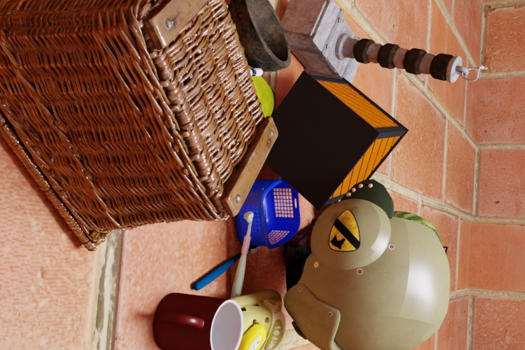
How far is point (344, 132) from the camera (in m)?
0.827
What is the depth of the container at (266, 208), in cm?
87.1
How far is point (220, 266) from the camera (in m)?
0.818
